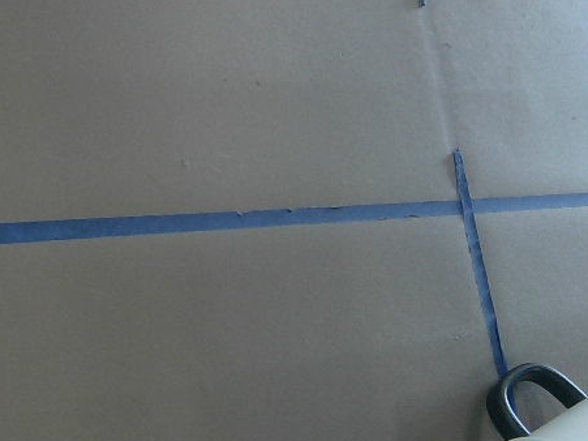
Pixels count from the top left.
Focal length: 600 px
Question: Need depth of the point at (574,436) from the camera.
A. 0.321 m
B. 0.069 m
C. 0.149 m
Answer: A.

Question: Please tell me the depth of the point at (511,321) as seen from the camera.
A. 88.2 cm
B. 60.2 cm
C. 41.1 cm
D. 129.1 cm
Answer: C.

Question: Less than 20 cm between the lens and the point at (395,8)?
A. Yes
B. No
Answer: B.

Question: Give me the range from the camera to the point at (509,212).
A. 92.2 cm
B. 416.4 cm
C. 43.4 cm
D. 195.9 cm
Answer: C.

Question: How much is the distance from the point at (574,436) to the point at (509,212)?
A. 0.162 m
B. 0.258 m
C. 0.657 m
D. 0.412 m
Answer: A.

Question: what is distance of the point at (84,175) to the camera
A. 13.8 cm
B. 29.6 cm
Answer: B.

